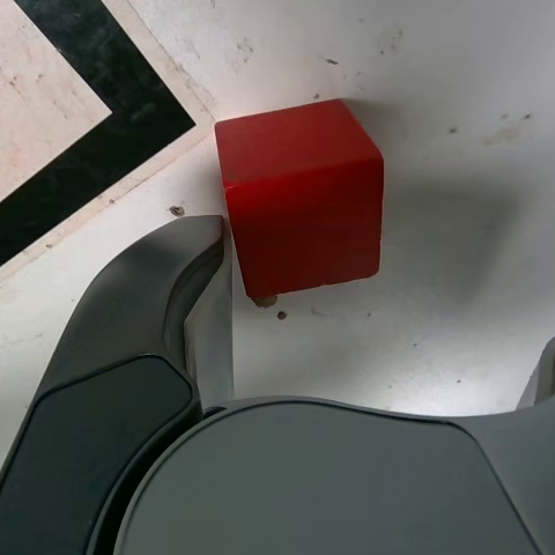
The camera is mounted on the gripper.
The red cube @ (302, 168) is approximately 4 cm in width.
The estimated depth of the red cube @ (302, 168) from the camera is 11 cm.
